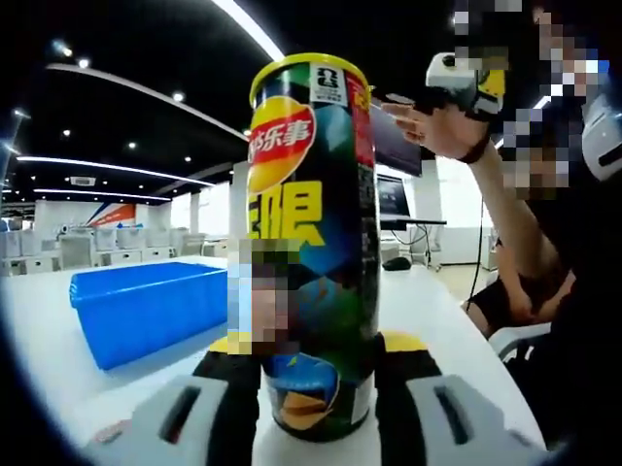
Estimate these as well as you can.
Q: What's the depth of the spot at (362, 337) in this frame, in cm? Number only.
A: 7
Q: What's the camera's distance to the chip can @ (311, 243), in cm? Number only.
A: 7
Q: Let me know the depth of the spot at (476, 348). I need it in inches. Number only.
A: 6
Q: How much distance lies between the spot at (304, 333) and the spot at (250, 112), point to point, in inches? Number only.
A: 142
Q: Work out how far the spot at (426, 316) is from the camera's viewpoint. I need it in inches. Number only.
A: 10
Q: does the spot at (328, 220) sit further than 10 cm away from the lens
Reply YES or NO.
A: NO
